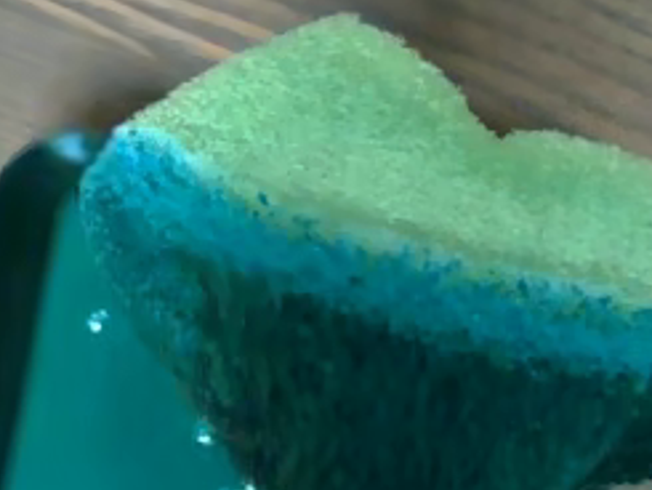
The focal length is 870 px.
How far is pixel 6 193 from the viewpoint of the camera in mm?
246

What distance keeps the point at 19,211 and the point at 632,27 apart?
0.205m

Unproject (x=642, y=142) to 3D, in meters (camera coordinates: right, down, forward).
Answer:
(0.107, -0.034, 0.284)

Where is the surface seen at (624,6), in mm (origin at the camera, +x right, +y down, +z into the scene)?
(101, -81, 287)

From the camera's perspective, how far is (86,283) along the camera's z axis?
282 mm

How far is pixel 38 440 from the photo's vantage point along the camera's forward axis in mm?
278

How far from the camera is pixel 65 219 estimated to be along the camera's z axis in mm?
282

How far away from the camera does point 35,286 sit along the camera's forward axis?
27.8 centimetres

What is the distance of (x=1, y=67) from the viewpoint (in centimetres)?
28.9

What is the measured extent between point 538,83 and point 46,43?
0.536 ft

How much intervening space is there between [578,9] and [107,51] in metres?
0.158

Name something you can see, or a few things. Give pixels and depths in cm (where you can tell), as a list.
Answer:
- green tray (54, 480): 27.8 cm
- green sponge (427, 347)

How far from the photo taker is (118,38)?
0.948 ft

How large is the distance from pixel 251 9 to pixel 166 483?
0.513 feet

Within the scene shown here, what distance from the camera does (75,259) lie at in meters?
0.282
